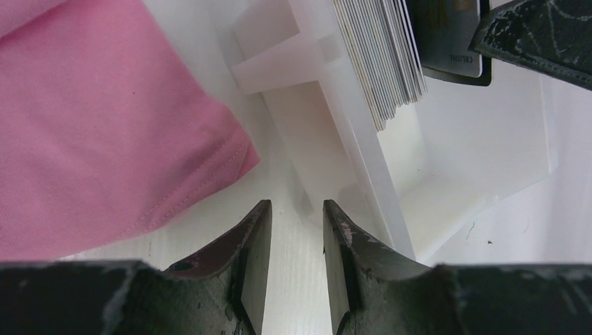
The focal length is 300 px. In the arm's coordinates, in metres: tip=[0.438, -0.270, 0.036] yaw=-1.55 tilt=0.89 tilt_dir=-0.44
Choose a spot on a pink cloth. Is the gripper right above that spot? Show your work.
Pink cloth: pixel (124, 146)
Where the gripper would land: (277, 197)
Gap right in the picture: about -0.072 m
Gap up in the picture: about 0.031 m
Picture right, in the arm's axes = (cos(yaw), sin(yaw)) = (cos(-1.55), sin(-1.55)) = (0.021, -1.000)
Picture up, in the arm's axes = (-sin(yaw), cos(yaw)) = (1.000, 0.021)
Move = gap right * picture right + gap up * picture up = -0.072 * (0.021, -1.000) + 0.031 * (1.000, 0.021) = (0.029, 0.073) m
Target = tip + move = (0.438, -0.270) + (0.029, 0.073) = (0.467, -0.197) m
Distance to move = sqrt(0.029^2 + 0.073^2) = 0.079 m
Lined up (within 0.02 m)? 0.079 >= 0.02, so no
